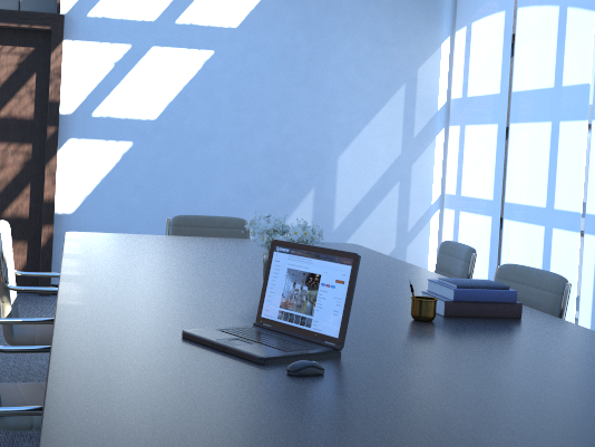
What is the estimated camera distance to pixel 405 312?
11.7 feet

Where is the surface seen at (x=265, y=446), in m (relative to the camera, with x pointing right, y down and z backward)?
(-0.06, 0.41, -1.85)

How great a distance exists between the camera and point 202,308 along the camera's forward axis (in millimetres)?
3368

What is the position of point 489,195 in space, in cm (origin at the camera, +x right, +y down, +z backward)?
(157, -23, -821)

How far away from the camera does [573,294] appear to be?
6833mm

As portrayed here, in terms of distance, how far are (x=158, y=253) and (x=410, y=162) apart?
4618 mm

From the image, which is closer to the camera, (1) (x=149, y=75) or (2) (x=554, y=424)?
(2) (x=554, y=424)

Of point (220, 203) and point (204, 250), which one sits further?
point (220, 203)

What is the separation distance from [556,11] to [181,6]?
3.24 metres

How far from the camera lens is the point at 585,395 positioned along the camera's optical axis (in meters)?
2.46

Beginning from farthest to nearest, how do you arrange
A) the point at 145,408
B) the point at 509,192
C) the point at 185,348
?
the point at 509,192 → the point at 185,348 → the point at 145,408

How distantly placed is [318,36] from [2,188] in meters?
3.12

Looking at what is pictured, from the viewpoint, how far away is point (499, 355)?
289 centimetres

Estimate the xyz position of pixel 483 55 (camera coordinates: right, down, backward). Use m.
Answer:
(1.57, -1.43, -8.45)

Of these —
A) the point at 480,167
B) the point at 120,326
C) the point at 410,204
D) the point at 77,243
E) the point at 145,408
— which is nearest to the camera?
the point at 145,408

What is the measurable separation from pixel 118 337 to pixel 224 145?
6.11 m

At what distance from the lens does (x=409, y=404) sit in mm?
2244

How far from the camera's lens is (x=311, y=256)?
9.39ft

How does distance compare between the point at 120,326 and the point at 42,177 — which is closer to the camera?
the point at 120,326

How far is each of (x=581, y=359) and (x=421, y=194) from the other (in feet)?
20.9

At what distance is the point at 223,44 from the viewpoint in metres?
8.72

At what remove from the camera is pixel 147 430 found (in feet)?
6.19

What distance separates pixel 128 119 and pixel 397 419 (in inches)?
269
